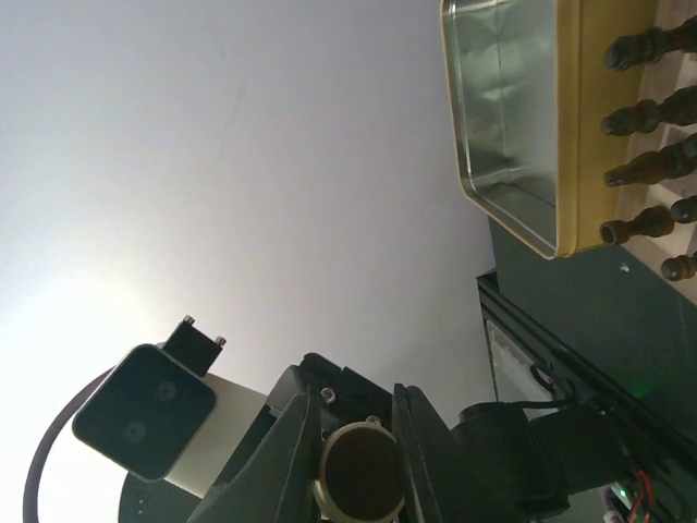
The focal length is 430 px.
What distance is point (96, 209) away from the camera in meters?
0.574

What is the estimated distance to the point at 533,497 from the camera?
306 millimetres

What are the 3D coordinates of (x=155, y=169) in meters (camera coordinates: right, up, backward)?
(-0.253, 0.125, -0.569)

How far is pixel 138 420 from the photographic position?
0.169 metres

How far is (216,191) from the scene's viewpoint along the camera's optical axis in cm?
58.6

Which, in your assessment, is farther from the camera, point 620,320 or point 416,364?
point 416,364

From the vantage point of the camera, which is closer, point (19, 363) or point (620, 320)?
point (620, 320)

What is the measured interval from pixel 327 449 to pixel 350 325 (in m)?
0.586

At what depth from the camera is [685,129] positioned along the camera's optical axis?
0.649ft

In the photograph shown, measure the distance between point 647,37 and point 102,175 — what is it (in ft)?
1.954

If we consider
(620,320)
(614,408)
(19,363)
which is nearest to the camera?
(620,320)

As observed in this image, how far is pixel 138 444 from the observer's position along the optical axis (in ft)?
0.547

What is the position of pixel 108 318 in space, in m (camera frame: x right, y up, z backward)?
(-0.339, -0.080, -0.609)

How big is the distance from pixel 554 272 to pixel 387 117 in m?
0.305

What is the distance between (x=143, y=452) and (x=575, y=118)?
273 millimetres

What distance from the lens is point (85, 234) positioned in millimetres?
580

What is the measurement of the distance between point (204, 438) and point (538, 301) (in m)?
0.386

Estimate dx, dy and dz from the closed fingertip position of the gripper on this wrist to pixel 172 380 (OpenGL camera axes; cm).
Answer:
(-7.4, -1.6, -8.2)

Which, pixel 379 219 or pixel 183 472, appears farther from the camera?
pixel 379 219

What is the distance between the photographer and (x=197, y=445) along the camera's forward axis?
0.188 metres

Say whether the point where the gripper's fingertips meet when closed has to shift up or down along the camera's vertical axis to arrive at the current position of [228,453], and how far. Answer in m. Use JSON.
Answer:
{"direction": "down", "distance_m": 0.052}

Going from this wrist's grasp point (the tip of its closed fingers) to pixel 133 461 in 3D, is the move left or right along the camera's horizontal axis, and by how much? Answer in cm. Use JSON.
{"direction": "left", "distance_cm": 8.5}

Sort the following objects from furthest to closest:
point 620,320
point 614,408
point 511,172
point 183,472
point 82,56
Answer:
1. point 82,56
2. point 511,172
3. point 614,408
4. point 620,320
5. point 183,472

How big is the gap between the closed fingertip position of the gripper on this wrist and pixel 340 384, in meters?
0.105

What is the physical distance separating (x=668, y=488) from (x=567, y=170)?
0.811 ft

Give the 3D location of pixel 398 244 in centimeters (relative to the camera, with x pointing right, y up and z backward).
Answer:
(7.9, 2.7, -62.9)

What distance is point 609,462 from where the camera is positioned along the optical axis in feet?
1.084
